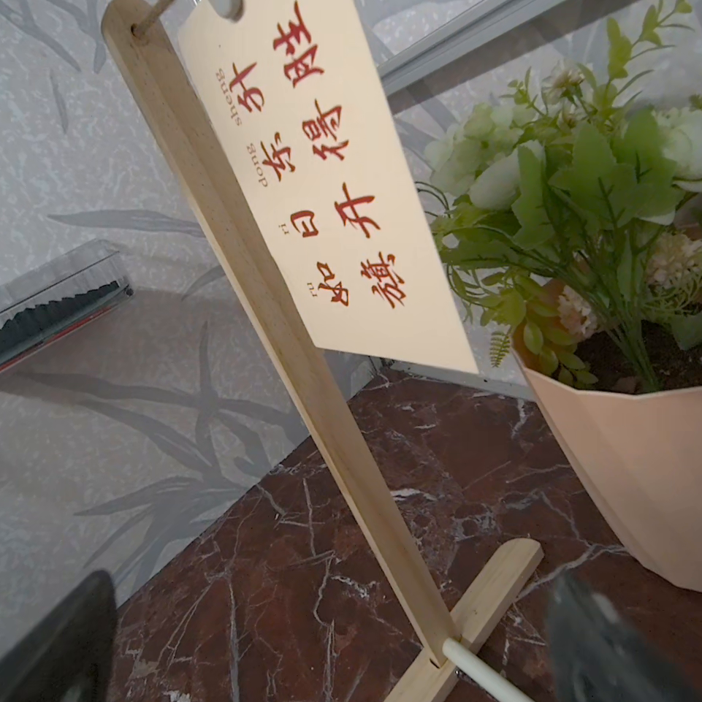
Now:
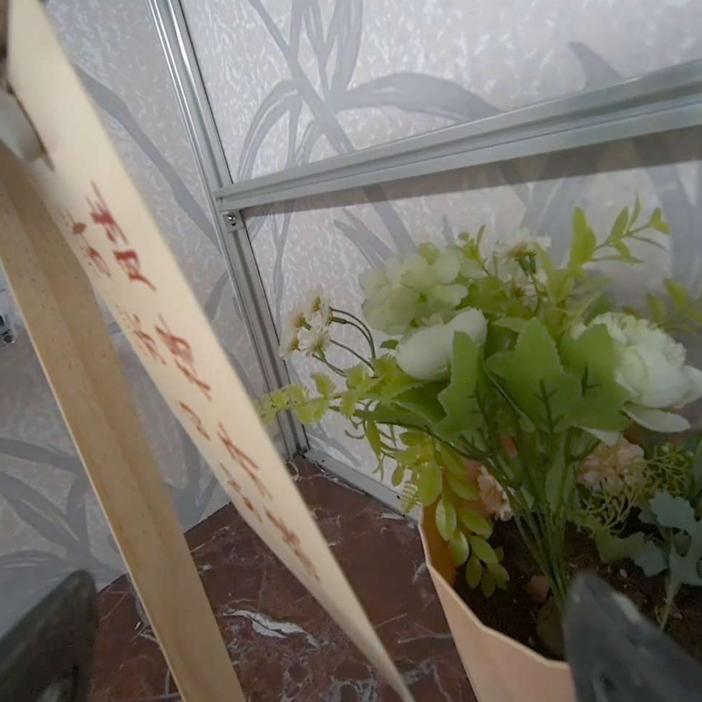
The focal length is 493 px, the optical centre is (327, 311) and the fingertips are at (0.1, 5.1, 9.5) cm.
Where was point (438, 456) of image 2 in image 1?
[519, 287]
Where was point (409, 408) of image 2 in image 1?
[488, 228]
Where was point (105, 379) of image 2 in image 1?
[251, 240]
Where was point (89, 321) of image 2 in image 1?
[234, 193]
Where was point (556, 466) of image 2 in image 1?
[624, 261]
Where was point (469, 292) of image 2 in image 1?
[525, 132]
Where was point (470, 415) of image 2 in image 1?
[541, 226]
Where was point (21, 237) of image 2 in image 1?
[180, 133]
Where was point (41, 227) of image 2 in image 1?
[191, 124]
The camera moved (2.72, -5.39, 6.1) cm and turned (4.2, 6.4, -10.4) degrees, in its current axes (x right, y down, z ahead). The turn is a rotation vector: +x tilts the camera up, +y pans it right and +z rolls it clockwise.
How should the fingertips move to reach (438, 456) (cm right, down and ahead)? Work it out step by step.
Same point in image 1: (519, 287)
Lens distortion: small, but non-square pixels can throw off triangulation
Estimated depth ≈ 30.9 cm
Right of the camera ≈ 7.0 cm
Down from the camera ≈ 8.5 cm
From the fingertips = (right, down, depth) − fingertips = (7.0, 8.5, 30.9) − (0.1, 5.1, 9.5) = (6.9, 3.4, 21.4) cm
If I closed now, would that point be between the fingertips? no
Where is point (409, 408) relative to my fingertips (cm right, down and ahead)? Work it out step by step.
Same point in image 1: (488, 228)
Lens distortion: small, but non-square pixels can throw off triangulation
Estimated depth ≈ 24.8 cm
Right of the camera ≈ 4.1 cm
Down from the camera ≈ 4.6 cm
From the fingertips = (right, down, depth) − fingertips = (4.1, 4.6, 24.8) − (0.1, 5.1, 9.5) = (4.0, -0.5, 15.3) cm
If I closed now, would that point be between the fingertips? no
